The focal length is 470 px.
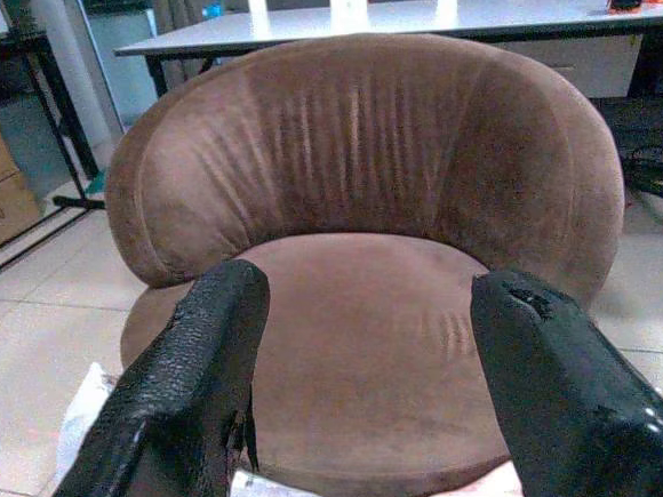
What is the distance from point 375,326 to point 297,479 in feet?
0.769

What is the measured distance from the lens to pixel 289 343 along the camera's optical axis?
0.671 metres

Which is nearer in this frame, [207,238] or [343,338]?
[343,338]

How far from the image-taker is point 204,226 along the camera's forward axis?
866mm

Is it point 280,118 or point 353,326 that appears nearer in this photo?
point 353,326

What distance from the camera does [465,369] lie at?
2.023 ft

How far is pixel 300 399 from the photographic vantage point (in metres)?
0.598

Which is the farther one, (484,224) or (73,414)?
(484,224)

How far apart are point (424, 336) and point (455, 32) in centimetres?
64.5

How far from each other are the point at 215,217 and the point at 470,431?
0.579m

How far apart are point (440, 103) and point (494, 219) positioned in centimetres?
23.6

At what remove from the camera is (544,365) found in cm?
6.9

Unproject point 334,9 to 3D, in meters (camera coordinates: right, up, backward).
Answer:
(0.009, 0.749, -1.461)

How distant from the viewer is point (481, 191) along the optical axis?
795 millimetres

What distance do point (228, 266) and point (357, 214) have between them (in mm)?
850

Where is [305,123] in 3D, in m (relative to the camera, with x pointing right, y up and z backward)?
(-0.050, 0.242, -0.907)

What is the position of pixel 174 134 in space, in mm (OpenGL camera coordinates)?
(-283, 205, -839)

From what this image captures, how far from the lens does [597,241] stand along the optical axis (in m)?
0.644

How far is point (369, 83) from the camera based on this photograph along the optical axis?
2.905 ft

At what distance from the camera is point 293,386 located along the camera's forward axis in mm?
613

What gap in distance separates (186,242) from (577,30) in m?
0.859
